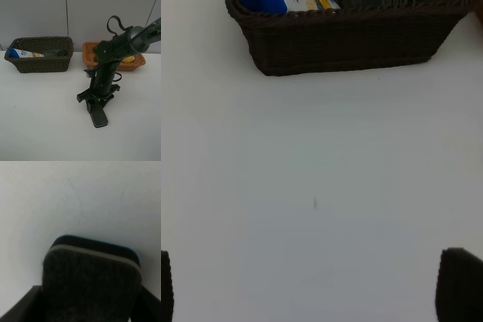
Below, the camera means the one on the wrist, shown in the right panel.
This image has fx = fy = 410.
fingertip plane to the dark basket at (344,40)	39.3 centimetres
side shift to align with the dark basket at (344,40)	right: 5.8 centimetres
